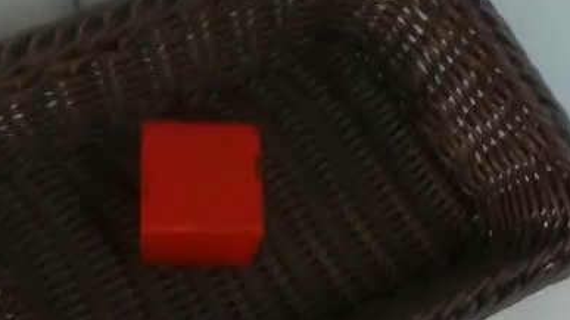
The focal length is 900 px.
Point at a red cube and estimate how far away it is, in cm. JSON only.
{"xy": [201, 180], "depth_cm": 37.2}
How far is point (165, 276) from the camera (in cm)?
41.4
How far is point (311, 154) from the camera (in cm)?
44.5
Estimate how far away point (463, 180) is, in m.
0.45
